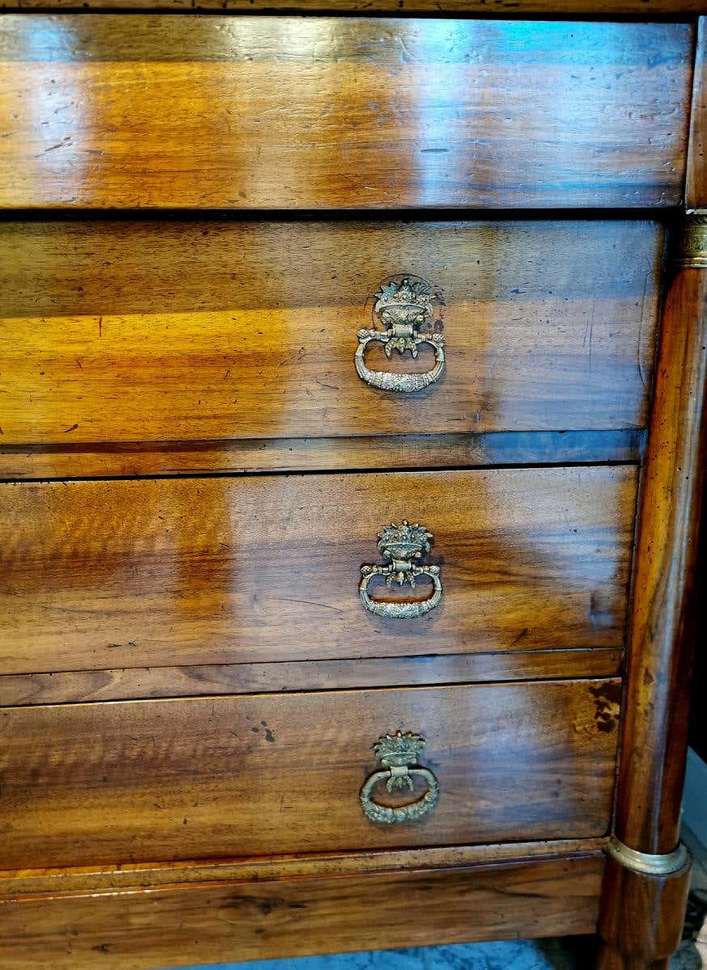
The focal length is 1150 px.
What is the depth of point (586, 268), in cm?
109.7
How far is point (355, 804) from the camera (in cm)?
121.1
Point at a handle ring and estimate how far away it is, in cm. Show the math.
Pixel: (402, 335)
Endpoints: (392, 390), (411, 279)
Span in pixels = √((411 - 392)² + (390 - 279)²) = 113 px
Actual span ≈ 10.7 cm
Depth = focal length × actual span / span in pixels = 1150 × 10.7 / 113 = 108.9 cm
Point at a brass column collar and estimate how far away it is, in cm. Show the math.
Pixel: (645, 860)
Endpoints: (606, 851), (684, 860)
Span in pixels = √((684 - 606)² + (860 - 851)²) = 79 px
Actual span ≈ 8.2 cm
Depth = focal length × actual span / span in pixels = 1150 × 8.2 / 79 = 119.4 cm
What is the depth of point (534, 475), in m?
1.145
